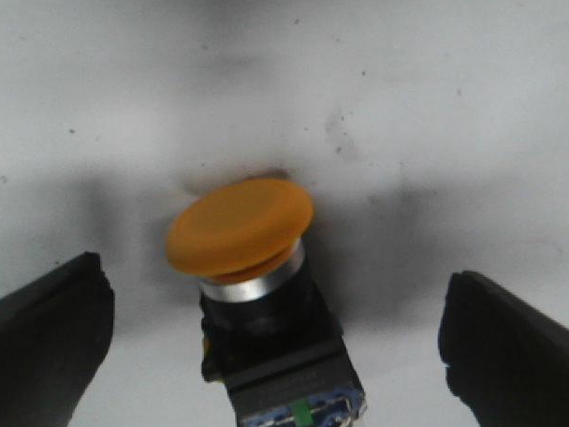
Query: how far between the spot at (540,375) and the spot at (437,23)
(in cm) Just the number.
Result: 9.3
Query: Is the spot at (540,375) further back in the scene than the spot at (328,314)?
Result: No
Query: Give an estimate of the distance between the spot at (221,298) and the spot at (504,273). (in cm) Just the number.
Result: 9.9
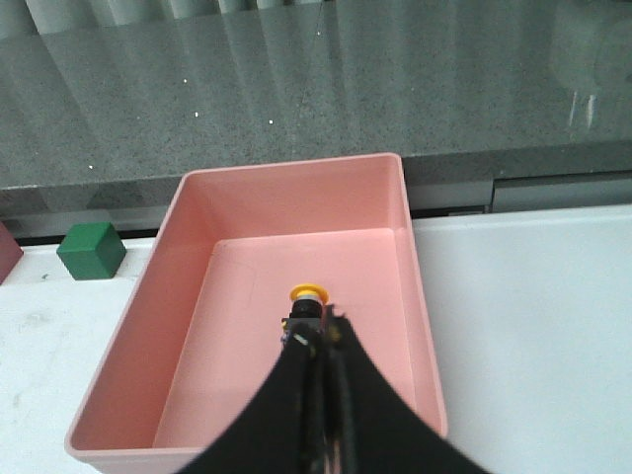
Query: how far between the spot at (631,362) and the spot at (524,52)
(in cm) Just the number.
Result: 45.9
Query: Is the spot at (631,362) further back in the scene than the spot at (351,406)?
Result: Yes
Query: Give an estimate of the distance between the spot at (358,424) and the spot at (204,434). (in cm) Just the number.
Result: 37.5
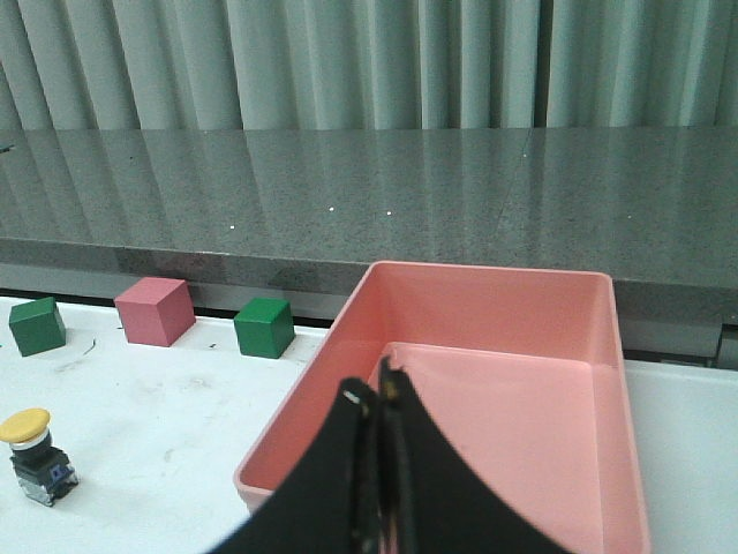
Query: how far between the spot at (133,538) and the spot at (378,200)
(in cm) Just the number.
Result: 52.1
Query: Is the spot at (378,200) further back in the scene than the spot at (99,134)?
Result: No
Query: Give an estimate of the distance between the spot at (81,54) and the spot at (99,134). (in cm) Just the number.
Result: 19.6
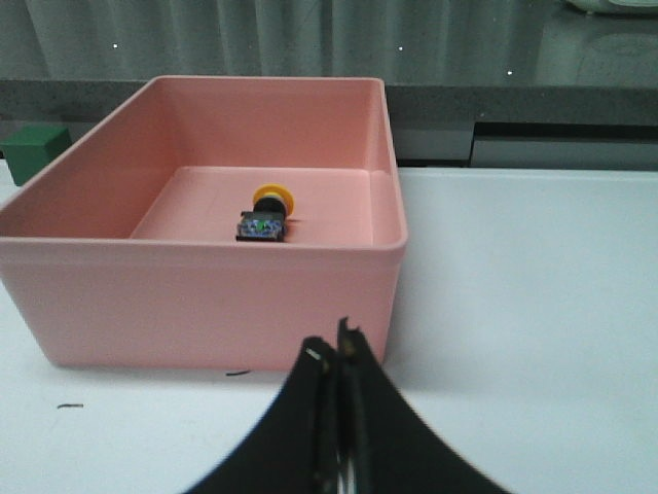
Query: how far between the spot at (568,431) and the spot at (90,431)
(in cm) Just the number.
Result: 27.0
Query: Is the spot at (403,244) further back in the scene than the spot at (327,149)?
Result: No
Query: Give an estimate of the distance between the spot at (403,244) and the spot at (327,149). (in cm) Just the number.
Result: 31.6
